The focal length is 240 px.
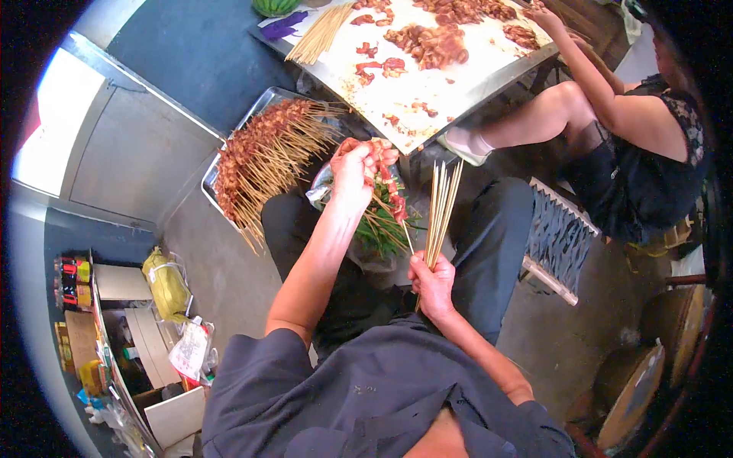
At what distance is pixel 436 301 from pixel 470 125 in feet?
1.802

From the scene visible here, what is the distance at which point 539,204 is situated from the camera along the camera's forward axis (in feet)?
1.665

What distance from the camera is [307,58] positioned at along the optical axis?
0.429 meters

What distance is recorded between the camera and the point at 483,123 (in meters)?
0.571

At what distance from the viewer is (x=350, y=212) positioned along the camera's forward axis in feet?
1.141

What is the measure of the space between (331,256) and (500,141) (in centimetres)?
57.7

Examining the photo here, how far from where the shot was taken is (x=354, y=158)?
333mm

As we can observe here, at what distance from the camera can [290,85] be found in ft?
2.685

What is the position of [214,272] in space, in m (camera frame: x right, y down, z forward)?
(-0.773, 0.191, 1.012)

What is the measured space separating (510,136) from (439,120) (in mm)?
332

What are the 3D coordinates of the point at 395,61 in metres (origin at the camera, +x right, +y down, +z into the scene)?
(0.061, -0.347, 0.373)

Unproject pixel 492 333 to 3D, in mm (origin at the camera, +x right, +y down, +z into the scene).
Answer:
(250, 194, 382)

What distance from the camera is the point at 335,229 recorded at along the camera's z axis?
344 millimetres

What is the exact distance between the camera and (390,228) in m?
0.583

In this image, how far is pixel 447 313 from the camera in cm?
36.2

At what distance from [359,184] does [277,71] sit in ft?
2.695
